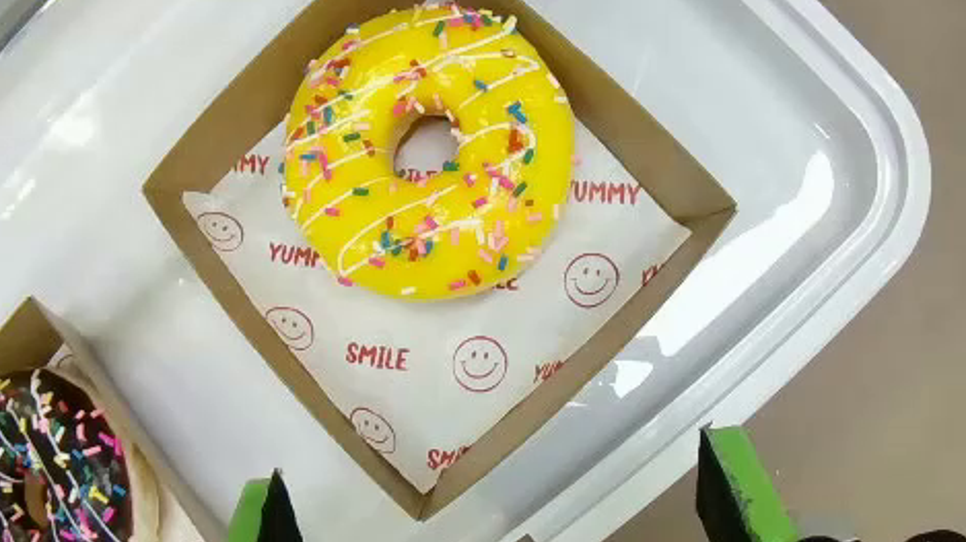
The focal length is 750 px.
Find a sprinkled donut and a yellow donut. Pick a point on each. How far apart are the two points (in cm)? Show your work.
Sprinkled donut: at (36, 431), depth ≈ 22.2 cm
Yellow donut: at (456, 231), depth ≈ 21.2 cm
Difference across the image ≈ 16.0 cm
Depth difference = 22.2 − 21.2 = 1.0 cm
Distance = √(difference across the image² + depth difference²) = √(16.0² + 1.0²) = 16.0 cm
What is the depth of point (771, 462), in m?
0.224
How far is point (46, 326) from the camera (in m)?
0.242
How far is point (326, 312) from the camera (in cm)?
23.7
